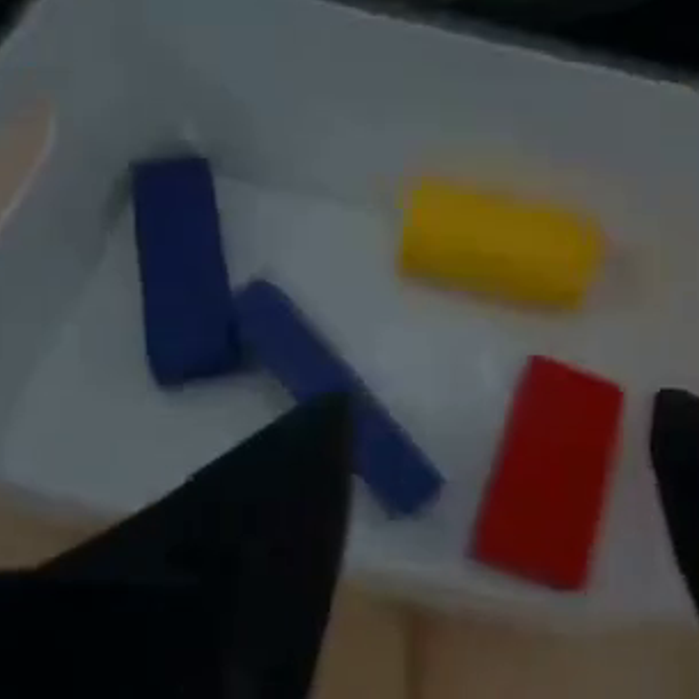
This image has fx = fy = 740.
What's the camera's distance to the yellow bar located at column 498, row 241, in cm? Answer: Close to 23cm.
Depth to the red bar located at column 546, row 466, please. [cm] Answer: The camera is 21cm from the red bar located at column 546, row 466.
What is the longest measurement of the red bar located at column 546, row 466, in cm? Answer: 6cm.
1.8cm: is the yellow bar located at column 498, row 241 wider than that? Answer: yes
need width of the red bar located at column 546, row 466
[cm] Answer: 3cm or so.
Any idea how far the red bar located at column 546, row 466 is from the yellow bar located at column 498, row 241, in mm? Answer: I'd say 69mm.
